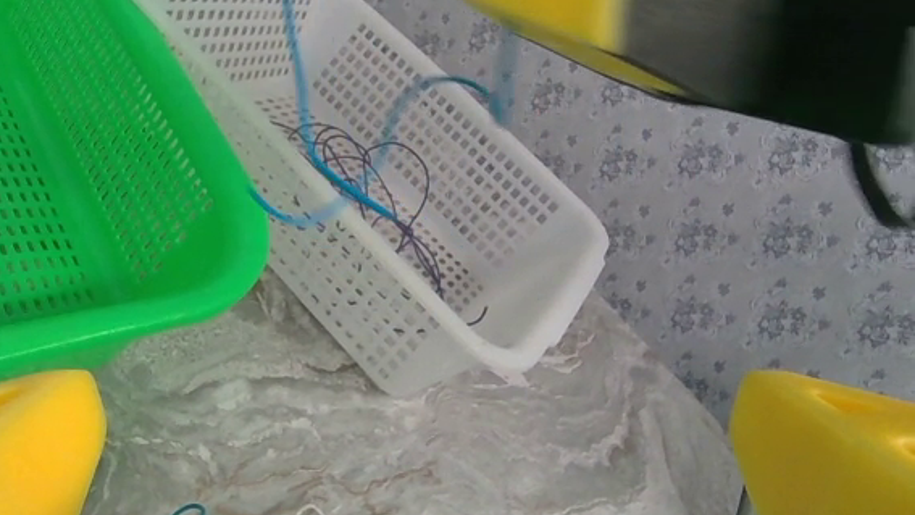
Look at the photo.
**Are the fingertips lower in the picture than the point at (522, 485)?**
no

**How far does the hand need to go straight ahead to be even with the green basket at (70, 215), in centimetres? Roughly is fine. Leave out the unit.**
24

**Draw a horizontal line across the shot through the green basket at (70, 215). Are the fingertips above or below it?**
below

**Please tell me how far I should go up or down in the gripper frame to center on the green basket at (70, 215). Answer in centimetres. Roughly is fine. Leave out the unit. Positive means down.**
11

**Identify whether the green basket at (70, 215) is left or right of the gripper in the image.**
left

